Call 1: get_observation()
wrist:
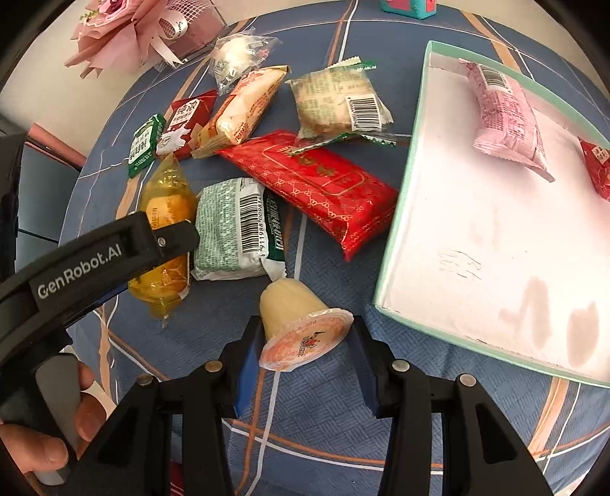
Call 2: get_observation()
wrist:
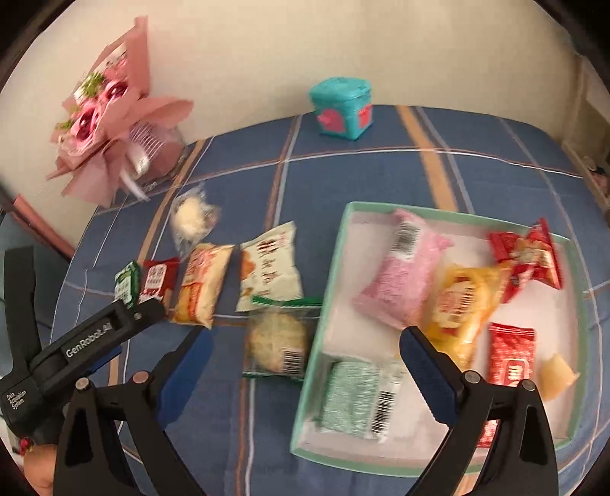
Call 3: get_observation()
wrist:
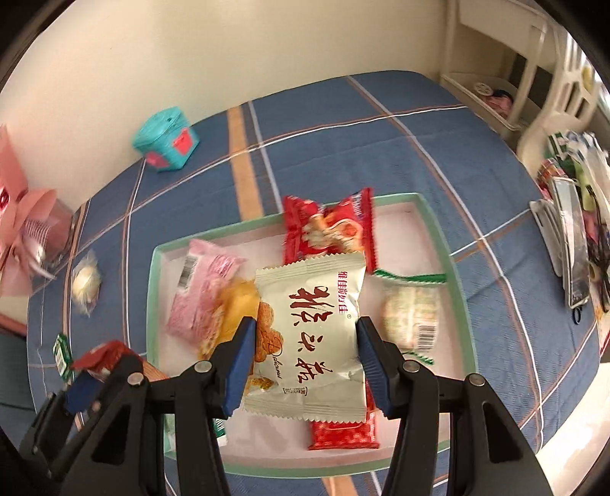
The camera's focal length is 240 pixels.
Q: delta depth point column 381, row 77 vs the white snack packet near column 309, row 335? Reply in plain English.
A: Around 235 mm, I think.
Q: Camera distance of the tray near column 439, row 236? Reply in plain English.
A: Close to 187 mm.
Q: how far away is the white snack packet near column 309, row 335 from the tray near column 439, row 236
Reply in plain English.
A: About 154 mm apart.
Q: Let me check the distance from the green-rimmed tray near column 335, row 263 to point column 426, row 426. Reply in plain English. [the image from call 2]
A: It's about 166 mm.
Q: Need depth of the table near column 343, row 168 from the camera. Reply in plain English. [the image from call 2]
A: That's 293 mm.
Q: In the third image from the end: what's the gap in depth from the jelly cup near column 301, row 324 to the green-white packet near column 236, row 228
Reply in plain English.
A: 32 mm.
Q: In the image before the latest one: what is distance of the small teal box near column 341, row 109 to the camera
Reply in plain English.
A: The depth is 280 mm.
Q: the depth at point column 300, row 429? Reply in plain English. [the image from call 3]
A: Roughly 170 mm from the viewpoint.
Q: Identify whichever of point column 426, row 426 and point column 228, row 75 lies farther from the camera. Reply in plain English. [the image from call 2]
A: Point column 228, row 75 is deeper.
